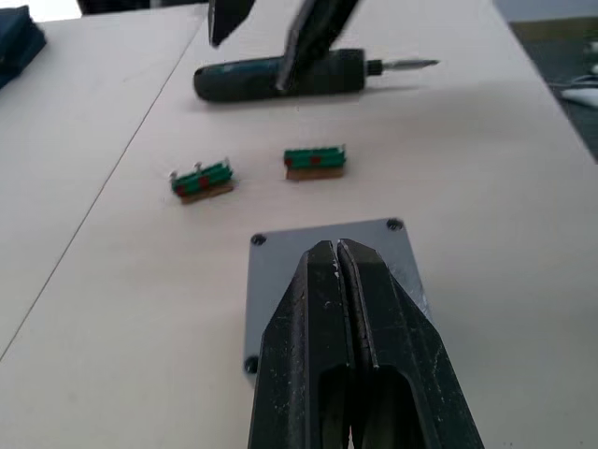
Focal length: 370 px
Of the spot at pixel 283,180 and the spot at pixel 391,305, the one in front from the camera's view is the spot at pixel 391,305.
Of the spot at pixel 355,290 and the spot at pixel 106,187, the one in front from the camera's view is the spot at pixel 355,290.
Of the spot at pixel 402,339 and the spot at pixel 277,259, the one in front from the camera's view is the spot at pixel 402,339.
From where the picture was taken, the spot at pixel 175,167 is about 13 inches away.
